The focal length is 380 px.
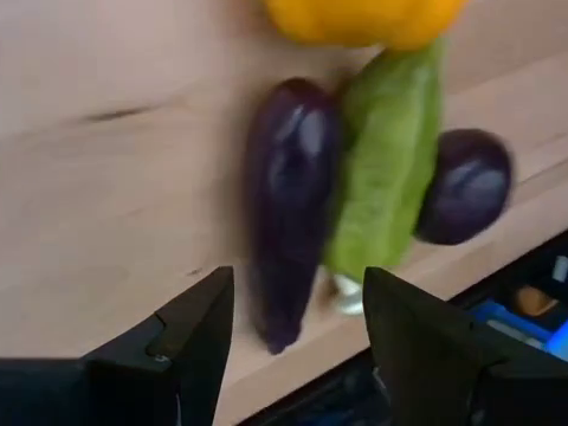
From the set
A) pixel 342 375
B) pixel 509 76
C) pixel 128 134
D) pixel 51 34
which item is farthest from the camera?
pixel 342 375

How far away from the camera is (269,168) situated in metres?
0.163

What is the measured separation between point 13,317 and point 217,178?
0.379ft

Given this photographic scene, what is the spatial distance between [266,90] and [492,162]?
0.126 meters

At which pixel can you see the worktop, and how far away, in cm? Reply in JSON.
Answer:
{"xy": [47, 154], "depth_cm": 14.6}

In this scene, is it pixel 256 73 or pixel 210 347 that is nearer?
pixel 210 347

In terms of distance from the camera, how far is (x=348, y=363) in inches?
12.59

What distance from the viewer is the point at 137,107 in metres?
0.156

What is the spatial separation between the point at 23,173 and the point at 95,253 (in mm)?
48

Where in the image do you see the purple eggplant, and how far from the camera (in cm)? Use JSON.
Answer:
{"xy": [286, 202], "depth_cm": 16.8}

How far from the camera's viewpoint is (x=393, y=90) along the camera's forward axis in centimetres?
17.4

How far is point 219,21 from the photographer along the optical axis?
0.523ft

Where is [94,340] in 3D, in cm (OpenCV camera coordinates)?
(-10.0, 6.7, 19.2)

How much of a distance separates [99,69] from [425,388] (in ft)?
0.491

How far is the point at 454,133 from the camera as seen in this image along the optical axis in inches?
8.78

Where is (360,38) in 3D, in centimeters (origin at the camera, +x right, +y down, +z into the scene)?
(2.6, -6.1, 13.7)

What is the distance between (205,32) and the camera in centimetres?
15.8

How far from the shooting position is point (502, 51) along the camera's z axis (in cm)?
25.4
